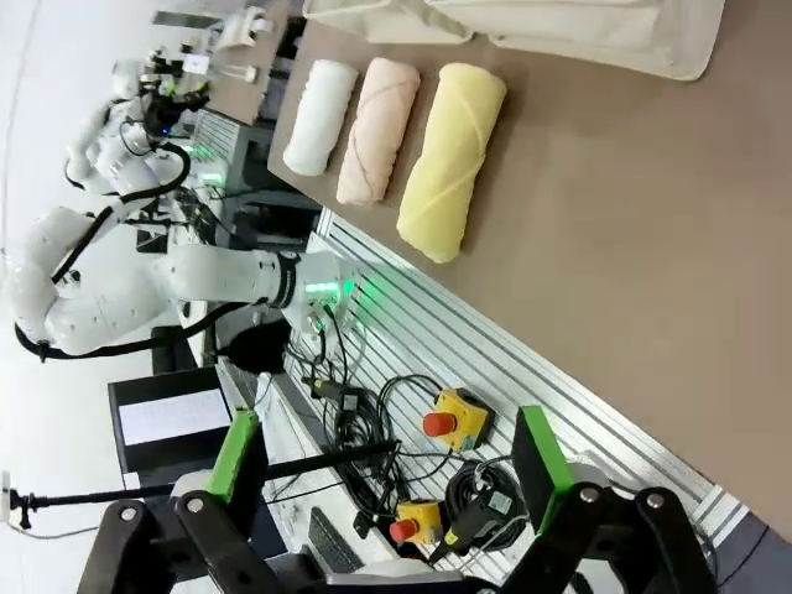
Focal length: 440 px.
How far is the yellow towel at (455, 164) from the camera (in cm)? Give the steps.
Actual size ≈ 6.8 cm
Edges: (420, 154), (479, 171)
Apparent size = √((479 − 420)² + (171 − 154)²) = 61 px
Distance = focal length × actual size / apparent size = 440 × 6.8 / 61 = 49.0 cm
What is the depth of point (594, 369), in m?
0.40
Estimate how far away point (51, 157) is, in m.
3.01
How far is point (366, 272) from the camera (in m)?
0.96
